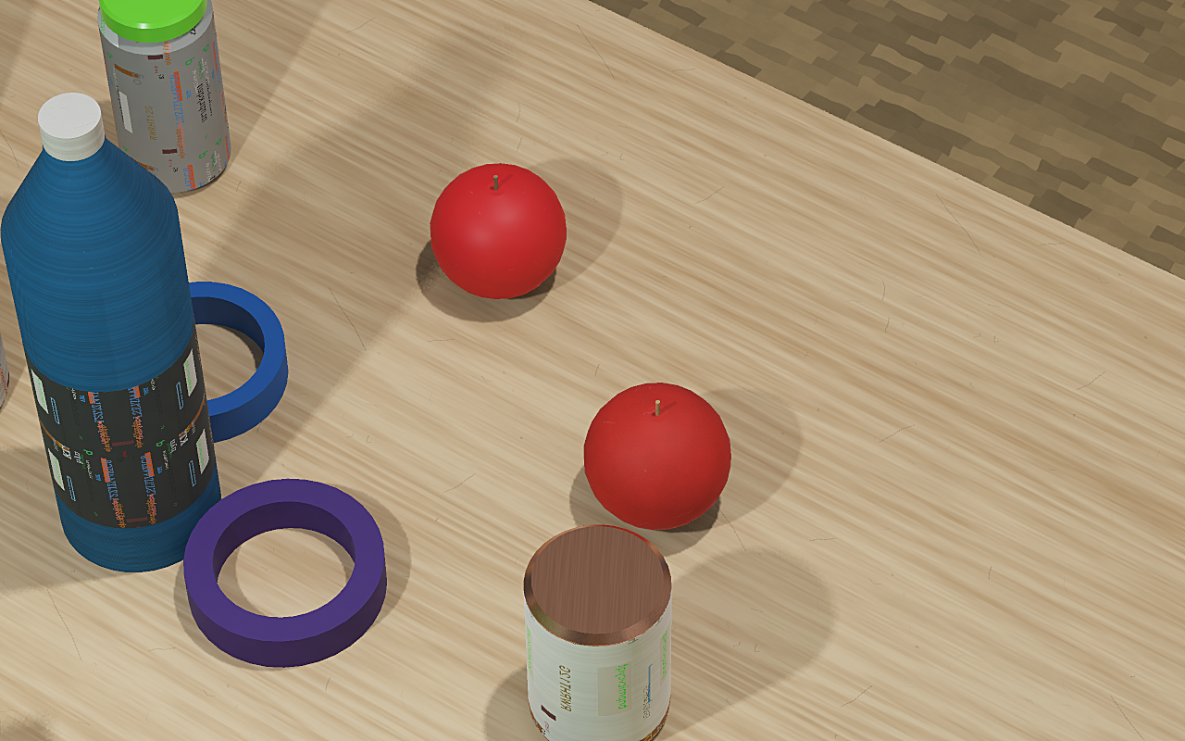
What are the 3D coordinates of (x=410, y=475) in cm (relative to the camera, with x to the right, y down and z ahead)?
(-10.0, 5.8, 192.6)

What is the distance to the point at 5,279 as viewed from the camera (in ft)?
6.62

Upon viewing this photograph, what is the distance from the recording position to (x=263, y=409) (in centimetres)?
194.5

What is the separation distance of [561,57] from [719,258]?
0.19 m

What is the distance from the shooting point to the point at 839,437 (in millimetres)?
1939

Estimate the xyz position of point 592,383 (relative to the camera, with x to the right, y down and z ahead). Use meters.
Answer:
(0.000, 0.008, 1.965)

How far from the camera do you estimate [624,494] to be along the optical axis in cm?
185.7

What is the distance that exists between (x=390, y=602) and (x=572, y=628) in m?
0.18

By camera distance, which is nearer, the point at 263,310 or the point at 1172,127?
the point at 263,310

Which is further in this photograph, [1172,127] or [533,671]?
[1172,127]

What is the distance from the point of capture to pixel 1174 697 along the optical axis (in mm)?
1828

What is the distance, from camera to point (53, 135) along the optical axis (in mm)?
1665

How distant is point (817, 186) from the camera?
2.06m

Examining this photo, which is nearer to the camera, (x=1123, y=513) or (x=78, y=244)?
(x=78, y=244)

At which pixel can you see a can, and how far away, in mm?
(598, 635), 1724 mm

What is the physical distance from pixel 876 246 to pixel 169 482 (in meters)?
0.45

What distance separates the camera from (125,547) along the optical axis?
1.87 metres

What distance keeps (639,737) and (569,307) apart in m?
0.30
